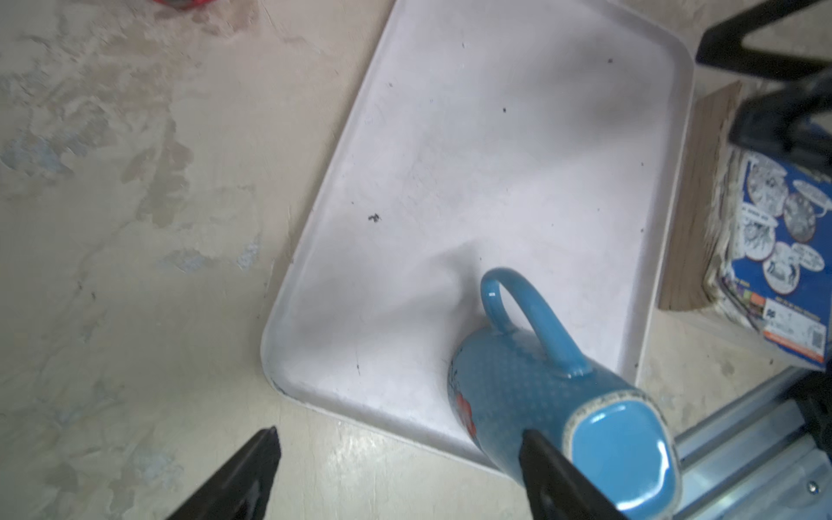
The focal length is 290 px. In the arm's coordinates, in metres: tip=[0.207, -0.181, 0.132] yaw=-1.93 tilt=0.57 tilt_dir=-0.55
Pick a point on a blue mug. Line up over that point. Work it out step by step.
Blue mug: at (524, 381)
Going straight down, the gripper lands at: (376, 342)
Offset right in the image ≈ 0.068 m
Offset up in the image ≈ -0.005 m
Image right, in the arm's axes = (cos(yaw), sin(yaw)) = (cos(-1.93), sin(-1.93)) = (-0.352, -0.936)
Image up, in the arm's axes = (-sin(yaw), cos(yaw)) = (0.936, -0.352)
Move = offset right · image right + offset up · image up = 0.068 · (-0.352, -0.936) + (-0.005) · (0.936, -0.352) = (-0.029, -0.062) m
Goal = tip + move = (0.207, -0.181) + (-0.029, -0.062) = (0.178, -0.243) m
Distance to move = √((-0.029)² + (-0.062)²) = 0.068 m
Lined up before moving (within 0.02 m)? 0.068 ≥ 0.02, so no
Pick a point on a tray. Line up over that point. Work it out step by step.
Tray: at (507, 156)
Going straight down, the gripper lands at: (376, 342)
Offset right in the image ≈ 0.107 m
Offset up in the image ≈ 0.136 m
Image right, in the arm's axes = (cos(yaw), sin(yaw)) = (cos(-1.93), sin(-1.93)) = (-0.352, -0.936)
Image up, in the arm's axes = (-sin(yaw), cos(yaw)) = (0.936, -0.352)
Move = offset right · image right + offset up · image up = 0.107 · (-0.352, -0.936) + 0.136 · (0.936, -0.352) = (0.090, -0.148) m
Goal = tip + move = (0.207, -0.181) + (0.090, -0.148) = (0.297, -0.329) m
Distance to move = √(0.090² + (-0.148)²) = 0.173 m
Lined up before moving (within 0.02 m)? 0.173 ≥ 0.02, so no
